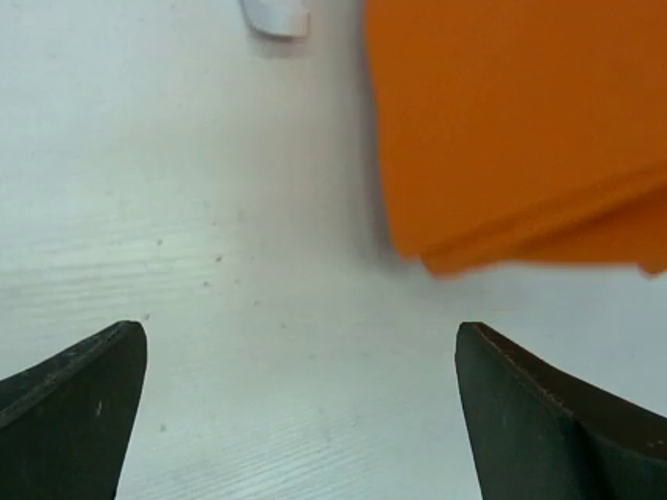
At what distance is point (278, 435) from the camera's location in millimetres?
320

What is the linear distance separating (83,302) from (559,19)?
0.242 m

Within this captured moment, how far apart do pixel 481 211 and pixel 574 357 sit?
217 mm

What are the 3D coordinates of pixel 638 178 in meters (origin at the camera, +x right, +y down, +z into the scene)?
(0.107, -0.025, 0.216)

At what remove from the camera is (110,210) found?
303 mm

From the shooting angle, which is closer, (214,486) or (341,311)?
(214,486)

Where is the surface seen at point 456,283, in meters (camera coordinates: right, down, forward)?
(0.081, 0.022, 0.403)

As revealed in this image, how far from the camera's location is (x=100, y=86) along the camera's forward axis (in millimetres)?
315

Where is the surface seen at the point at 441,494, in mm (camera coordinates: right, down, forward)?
(64, 146, 361)

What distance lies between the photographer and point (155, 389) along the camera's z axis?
294 millimetres

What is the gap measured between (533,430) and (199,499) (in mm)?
240

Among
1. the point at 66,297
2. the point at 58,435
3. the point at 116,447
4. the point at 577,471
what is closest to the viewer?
the point at 577,471

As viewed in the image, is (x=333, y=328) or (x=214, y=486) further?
(x=333, y=328)

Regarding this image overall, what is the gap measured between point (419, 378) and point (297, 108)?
0.591 feet

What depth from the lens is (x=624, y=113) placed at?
8.64 inches

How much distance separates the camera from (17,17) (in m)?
0.302

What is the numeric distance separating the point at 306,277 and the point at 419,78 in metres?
0.124

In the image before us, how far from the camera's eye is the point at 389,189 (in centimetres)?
34.5

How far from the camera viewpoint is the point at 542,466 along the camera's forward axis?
0.298 ft

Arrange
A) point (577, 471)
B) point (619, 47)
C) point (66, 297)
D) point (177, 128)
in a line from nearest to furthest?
point (577, 471), point (619, 47), point (66, 297), point (177, 128)

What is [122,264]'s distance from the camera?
0.984 ft

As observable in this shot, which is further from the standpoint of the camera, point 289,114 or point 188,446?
point 289,114

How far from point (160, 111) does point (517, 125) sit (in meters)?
0.185
